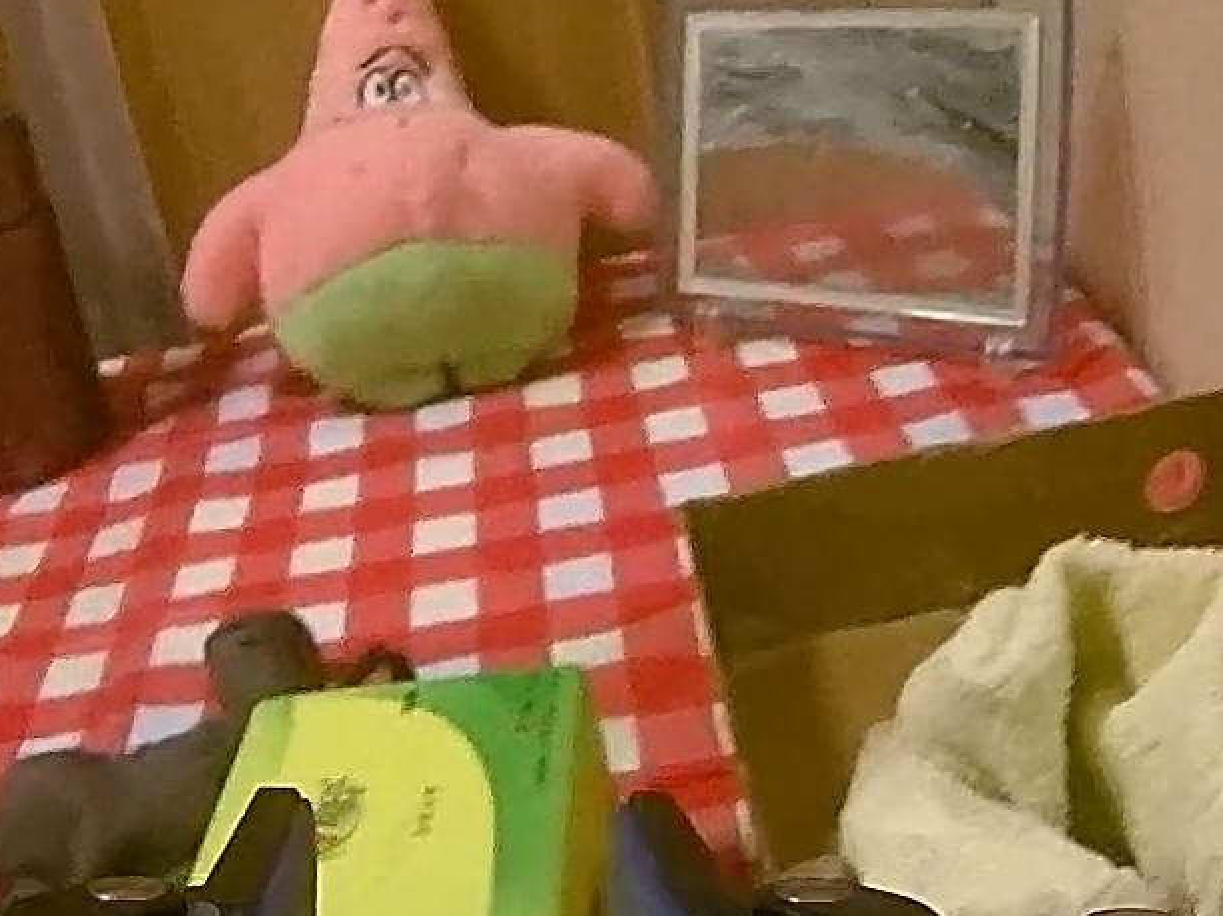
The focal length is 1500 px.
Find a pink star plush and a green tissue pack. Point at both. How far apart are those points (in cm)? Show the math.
Pink star plush: pixel (417, 208), depth ≈ 71.5 cm
Green tissue pack: pixel (447, 847), depth ≈ 34.8 cm
Offset across the image ≈ 21.6 cm
Depth offset = 71.5 − 34.8 = 36.7 cm
Straight-line distance = √(offset across the image² + depth offset²) = √(21.6² + 36.7²) = 42.6 cm
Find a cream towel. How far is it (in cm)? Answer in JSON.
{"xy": [1086, 747], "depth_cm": 32.3}
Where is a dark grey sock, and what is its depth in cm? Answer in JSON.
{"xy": [108, 807], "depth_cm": 48.8}
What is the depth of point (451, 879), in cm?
33.6
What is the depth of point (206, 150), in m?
0.862
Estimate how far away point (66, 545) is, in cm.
72.1
